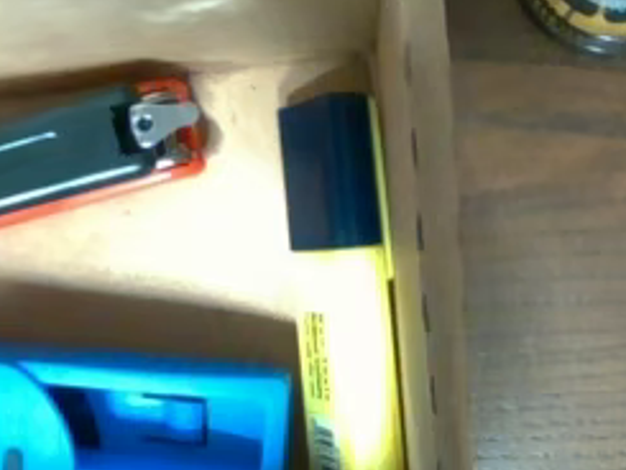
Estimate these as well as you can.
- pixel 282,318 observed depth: 20.3 cm
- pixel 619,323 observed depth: 20.0 cm
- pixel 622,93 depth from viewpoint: 19.9 cm
